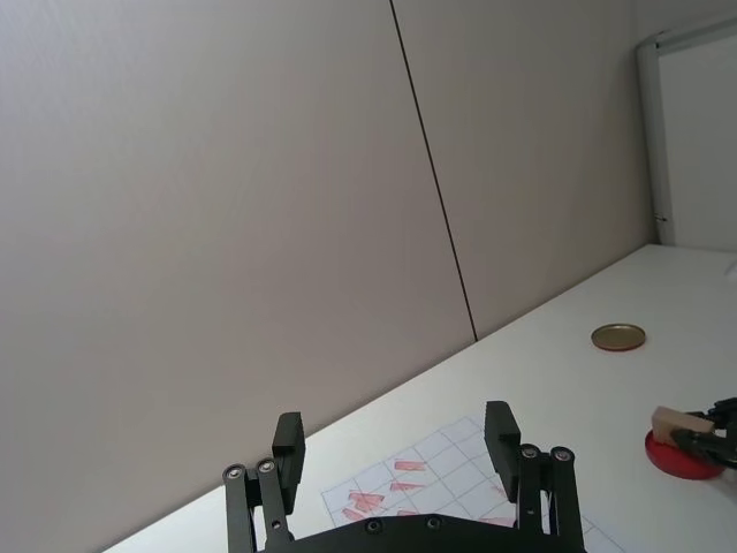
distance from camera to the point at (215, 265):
0.504m
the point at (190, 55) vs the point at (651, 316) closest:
the point at (190, 55)
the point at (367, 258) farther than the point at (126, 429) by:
0.109m
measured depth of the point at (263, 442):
0.553m
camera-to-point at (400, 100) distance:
0.584m
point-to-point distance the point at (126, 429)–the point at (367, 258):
0.336m
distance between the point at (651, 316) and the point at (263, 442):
0.549m
